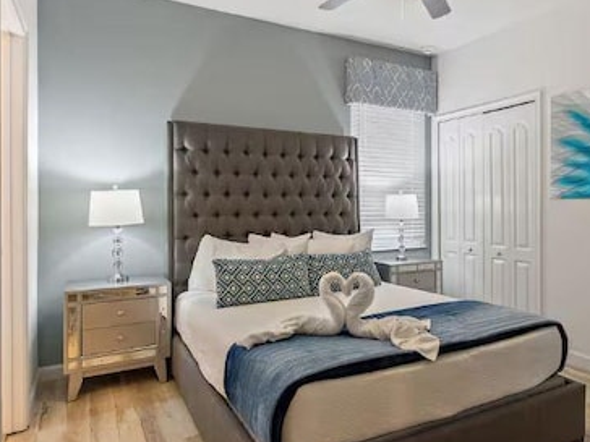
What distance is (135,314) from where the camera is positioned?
3083 millimetres

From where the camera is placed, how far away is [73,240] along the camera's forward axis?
3.30 metres

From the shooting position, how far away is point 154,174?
348 cm

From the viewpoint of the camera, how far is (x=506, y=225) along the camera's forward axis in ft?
12.1

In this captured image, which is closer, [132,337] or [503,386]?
[503,386]

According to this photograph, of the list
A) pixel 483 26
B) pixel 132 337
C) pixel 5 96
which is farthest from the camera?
pixel 483 26

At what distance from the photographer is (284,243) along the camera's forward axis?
11.0 ft

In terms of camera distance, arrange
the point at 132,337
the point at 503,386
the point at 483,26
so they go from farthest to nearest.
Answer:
the point at 483,26 > the point at 132,337 > the point at 503,386

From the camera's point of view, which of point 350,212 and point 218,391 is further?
point 350,212

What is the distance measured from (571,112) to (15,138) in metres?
3.12

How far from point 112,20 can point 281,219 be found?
72.9 inches

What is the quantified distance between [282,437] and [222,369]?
1.93 feet

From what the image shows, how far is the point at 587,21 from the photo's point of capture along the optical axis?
2644 mm

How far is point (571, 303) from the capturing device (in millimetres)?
3046

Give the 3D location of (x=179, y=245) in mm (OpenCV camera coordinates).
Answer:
(-810, 171, 3430)

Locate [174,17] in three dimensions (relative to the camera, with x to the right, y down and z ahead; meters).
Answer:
(-0.88, -1.53, 3.51)

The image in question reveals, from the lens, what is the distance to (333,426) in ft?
5.36

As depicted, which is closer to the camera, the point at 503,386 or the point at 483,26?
the point at 503,386

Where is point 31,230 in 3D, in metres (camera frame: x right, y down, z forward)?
(-1.49, 0.05, 2.86)

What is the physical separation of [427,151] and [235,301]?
9.03 ft

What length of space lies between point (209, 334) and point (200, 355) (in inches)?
7.6

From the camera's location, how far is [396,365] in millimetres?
1764

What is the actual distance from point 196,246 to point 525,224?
8.49ft
